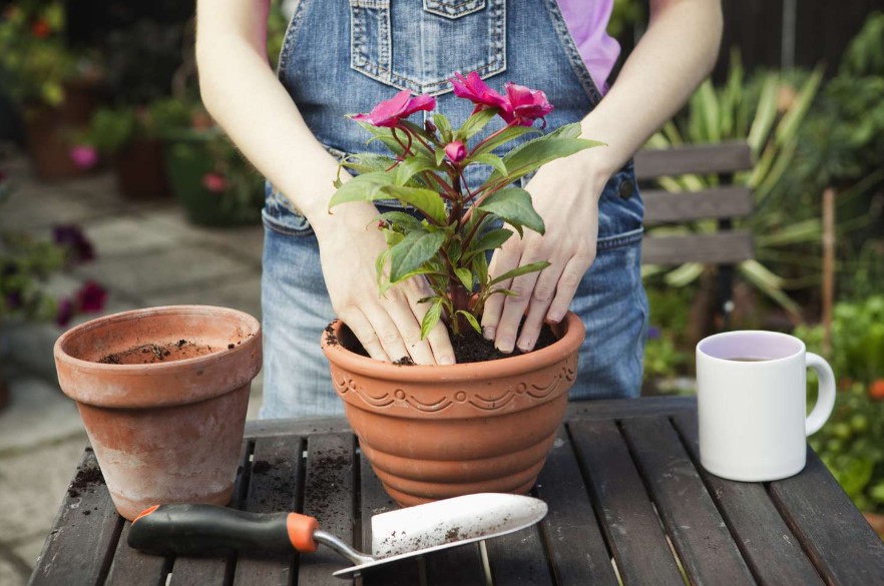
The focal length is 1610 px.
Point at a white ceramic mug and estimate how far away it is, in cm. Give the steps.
Position in the image: (757, 405)
Edge pixels: (753, 481), (763, 333)
Size in the image = sqrt((763 - 753)^2 + (481 - 333)^2) = 148 px
True size ≈ 11.2 cm
Distance = focal length * true size / size in the image = 1610 * 11.2 / 148 = 121.8 cm
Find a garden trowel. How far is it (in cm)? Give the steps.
Position in the image: (306, 529)
Edge pixels: (128, 538), (543, 514)
Size in the image = sqrt((543 - 128)^2 + (538 - 514)^2) = 416 px
True size ≈ 28.9 cm
Distance = focal length * true size / size in the image = 1610 * 28.9 / 416 = 111.8 cm
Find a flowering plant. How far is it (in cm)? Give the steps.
Position in the image: (451, 196)
Edge pixels: (421, 335), (489, 88)
Size in the image = sqrt((489 - 421)^2 + (335 - 88)^2) = 256 px
True size ≈ 17.8 cm
Distance = focal length * true size / size in the image = 1610 * 17.8 / 256 = 111.9 cm
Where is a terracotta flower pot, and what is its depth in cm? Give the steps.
Position in the image: (456, 417)
Edge pixels: (350, 421), (564, 411)
Size in the image = sqrt((564 - 350)^2 + (421 - 411)^2) = 214 px
True size ≈ 15.2 cm
Distance = focal length * true size / size in the image = 1610 * 15.2 / 214 = 114.4 cm
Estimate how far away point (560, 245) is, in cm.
121.0
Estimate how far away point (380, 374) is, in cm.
112.3
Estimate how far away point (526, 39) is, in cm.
138.4
